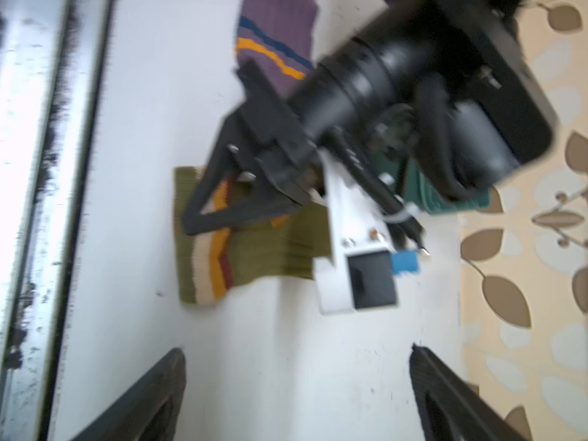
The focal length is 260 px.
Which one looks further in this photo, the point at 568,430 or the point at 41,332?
the point at 568,430

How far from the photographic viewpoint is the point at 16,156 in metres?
0.15

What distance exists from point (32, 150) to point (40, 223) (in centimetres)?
3.9

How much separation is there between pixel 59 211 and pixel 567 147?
797 mm

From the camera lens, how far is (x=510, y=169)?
13.9 centimetres

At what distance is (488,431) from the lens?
65mm

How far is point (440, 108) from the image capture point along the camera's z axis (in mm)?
141

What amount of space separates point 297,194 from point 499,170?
113 millimetres

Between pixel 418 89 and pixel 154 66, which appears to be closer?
pixel 418 89

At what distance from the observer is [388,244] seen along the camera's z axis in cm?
14.7

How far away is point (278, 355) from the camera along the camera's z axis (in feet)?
0.84

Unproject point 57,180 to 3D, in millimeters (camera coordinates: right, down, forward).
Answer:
(-141, -22, 157)

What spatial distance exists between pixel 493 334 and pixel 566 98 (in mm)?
498

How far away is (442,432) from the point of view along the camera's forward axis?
0.08 m

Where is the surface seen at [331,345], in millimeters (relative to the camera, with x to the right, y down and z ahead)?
(44, 138, 308)

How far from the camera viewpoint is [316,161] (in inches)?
5.29

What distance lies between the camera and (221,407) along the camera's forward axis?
21.9 centimetres

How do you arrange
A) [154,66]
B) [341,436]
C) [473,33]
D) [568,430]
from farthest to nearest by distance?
[568,430], [341,436], [154,66], [473,33]

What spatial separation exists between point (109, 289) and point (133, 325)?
1.12 inches

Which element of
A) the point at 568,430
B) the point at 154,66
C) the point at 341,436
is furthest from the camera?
the point at 568,430

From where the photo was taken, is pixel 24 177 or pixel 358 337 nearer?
pixel 24 177

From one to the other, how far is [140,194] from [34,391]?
119 millimetres

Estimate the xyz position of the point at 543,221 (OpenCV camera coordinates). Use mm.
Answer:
(524, 1, 532)
